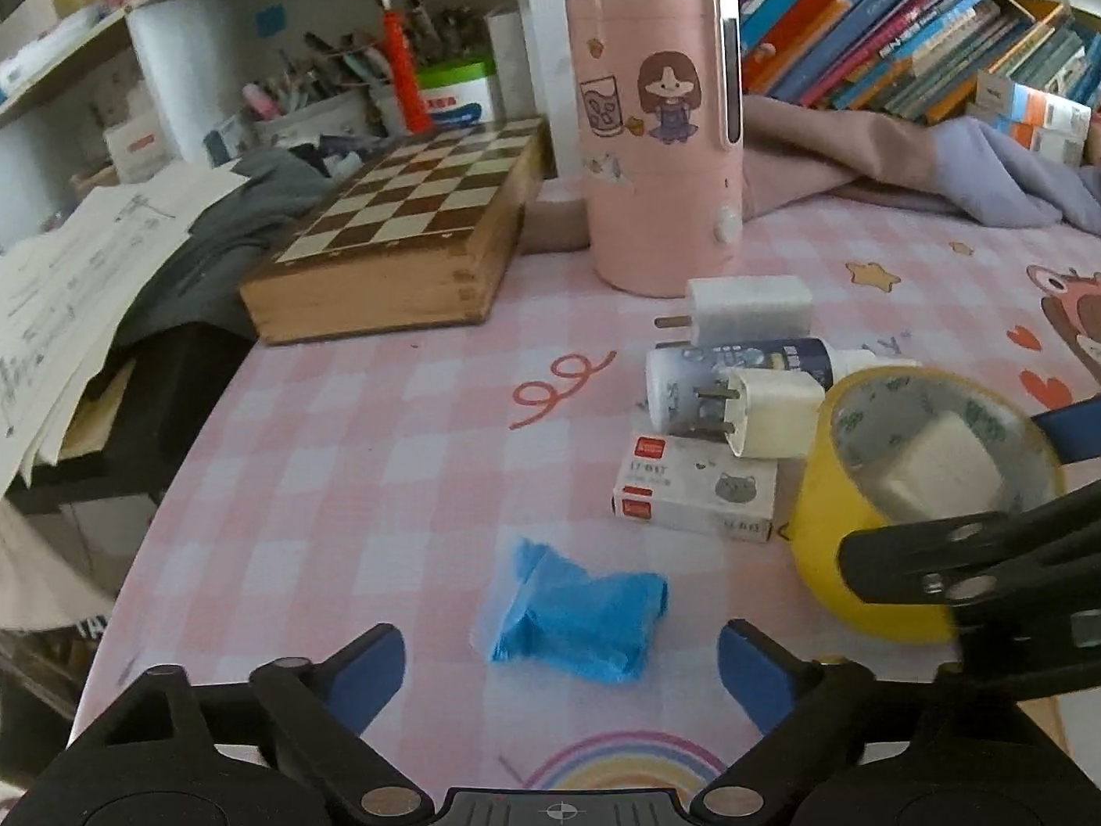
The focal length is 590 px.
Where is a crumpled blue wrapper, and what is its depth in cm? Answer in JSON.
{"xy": [579, 615], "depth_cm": 16.1}
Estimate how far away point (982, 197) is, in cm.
33.3
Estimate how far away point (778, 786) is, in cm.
6.2
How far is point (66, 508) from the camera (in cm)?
31.1
